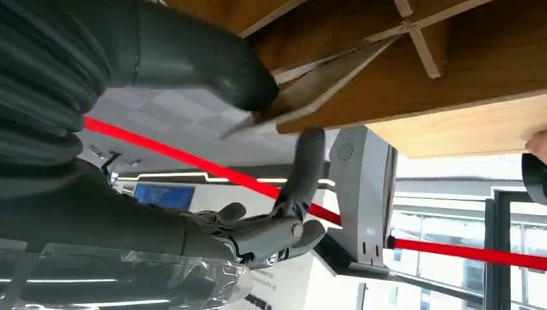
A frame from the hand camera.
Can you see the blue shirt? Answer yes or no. No.
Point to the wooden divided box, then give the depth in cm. x=387, y=71, 13 cm
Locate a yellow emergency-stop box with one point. Not visible.
